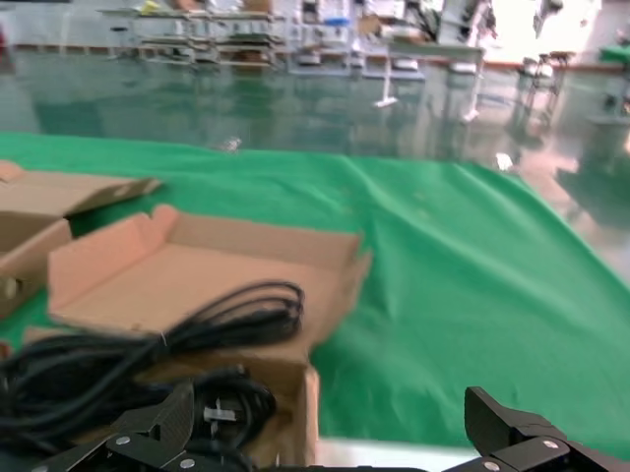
extra camera distance the spot at pixel (211, 19) compared to the spot at pixel (382, 130) (metres):
1.50
which farther the spot at pixel (137, 445) or the spot at pixel (599, 277):
spot at pixel (599, 277)
range to the spot at pixel (245, 430) (metres):
0.24
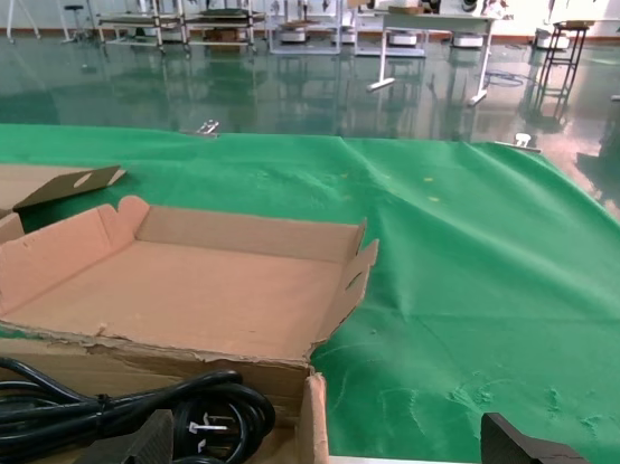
extra camera distance the spot at pixel (242, 60) compared to the spot at pixel (11, 112) (metres):
1.18
which farther the spot at pixel (445, 126) or the spot at pixel (171, 38):
spot at pixel (171, 38)
range to the spot at pixel (395, 447) (metres):
0.25
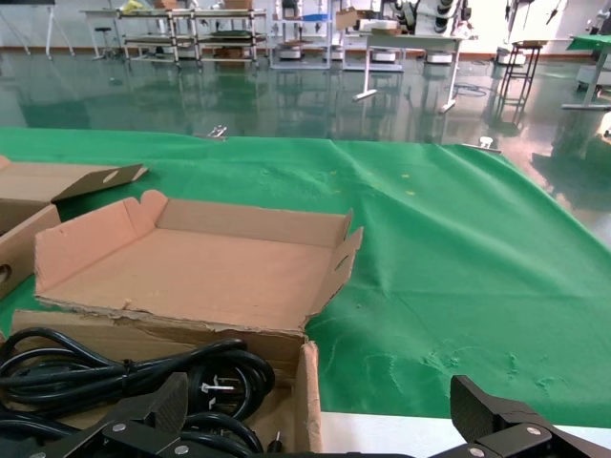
extra camera distance the spot at pixel (582, 31) compared to the spot at pixel (503, 142) (metres):
1.40
which farther the spot at pixel (297, 80) or the spot at pixel (349, 31):
spot at pixel (297, 80)
range to the spot at pixel (212, 70) (metres):
4.37
